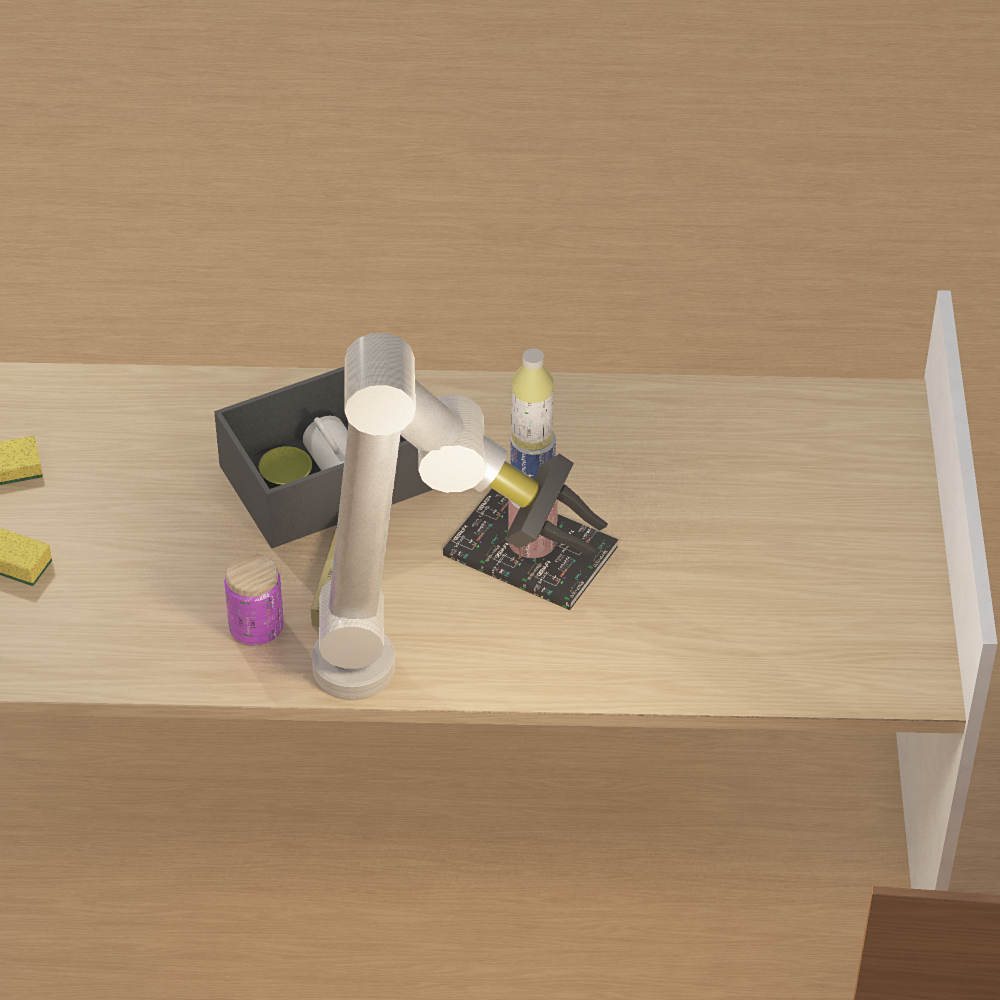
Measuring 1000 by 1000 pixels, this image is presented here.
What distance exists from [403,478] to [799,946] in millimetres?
1005

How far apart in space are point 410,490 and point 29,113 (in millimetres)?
2037

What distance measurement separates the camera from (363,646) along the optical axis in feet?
13.182

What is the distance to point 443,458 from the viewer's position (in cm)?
383.7

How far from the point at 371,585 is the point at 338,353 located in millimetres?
1600

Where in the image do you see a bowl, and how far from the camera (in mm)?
[285, 465], 4409 mm

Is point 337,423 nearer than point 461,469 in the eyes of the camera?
No

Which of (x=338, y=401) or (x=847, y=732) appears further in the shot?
(x=847, y=732)

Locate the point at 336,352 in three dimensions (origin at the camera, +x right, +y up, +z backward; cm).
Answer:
(-32.0, 28.9, -549.9)

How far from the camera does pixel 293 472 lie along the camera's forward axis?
4399 millimetres

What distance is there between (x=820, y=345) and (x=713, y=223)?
16.26 inches

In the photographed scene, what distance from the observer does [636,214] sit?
227.98 inches

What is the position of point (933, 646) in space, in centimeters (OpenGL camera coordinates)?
(64.3, -21.7, -416.4)

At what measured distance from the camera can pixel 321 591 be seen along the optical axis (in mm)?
4072

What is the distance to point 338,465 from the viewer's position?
4.251 metres

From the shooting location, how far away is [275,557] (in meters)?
4.283

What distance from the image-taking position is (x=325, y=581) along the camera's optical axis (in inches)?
165.23

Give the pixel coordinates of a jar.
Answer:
(253,599)
